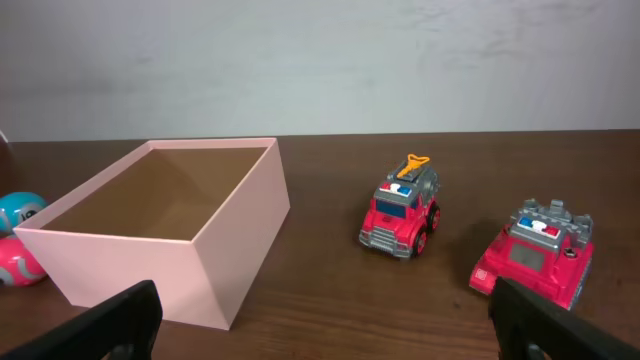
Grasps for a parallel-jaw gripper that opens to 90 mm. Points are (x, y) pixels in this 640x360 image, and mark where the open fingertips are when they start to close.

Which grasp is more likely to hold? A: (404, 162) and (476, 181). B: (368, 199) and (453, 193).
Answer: B

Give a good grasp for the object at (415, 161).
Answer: [[365, 198], [453, 206]]

